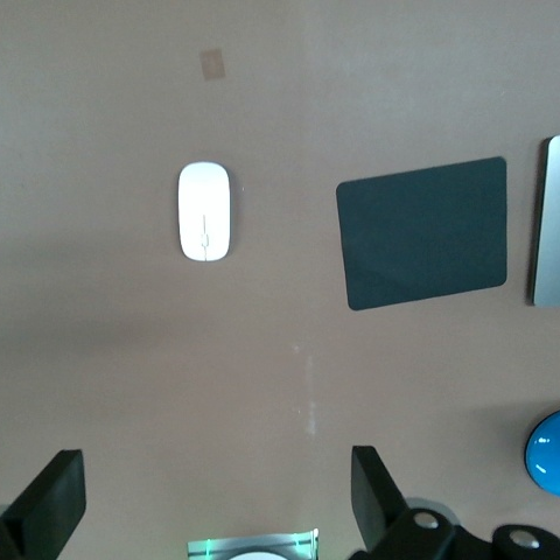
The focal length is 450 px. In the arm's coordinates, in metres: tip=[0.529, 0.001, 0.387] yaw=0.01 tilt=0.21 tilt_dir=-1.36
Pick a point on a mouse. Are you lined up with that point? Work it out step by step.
Mouse: at (205, 210)
Where the gripper would land: (225, 244)
Offset right in the image ≈ -0.021 m
Offset up in the image ≈ 0.040 m
Image right, in the arm's axes = (cos(yaw), sin(yaw)) = (cos(0.01), sin(0.01)) = (1.000, 0.010)
Image up, in the arm's axes = (-sin(yaw), cos(yaw)) = (-0.010, 1.000)
Move = offset right × image right + offset up × image up = -0.021 × (1.000, 0.010) + 0.040 × (-0.010, 1.000) = (-0.021, 0.040) m
Goal = tip + move = (0.529, 0.001) + (-0.021, 0.040) = (0.508, 0.041) m
Length of the move = √((-0.021)² + 0.040²) = 0.045 m
Lined up (within 0.02 m)? 0.045 ≥ 0.02, so no
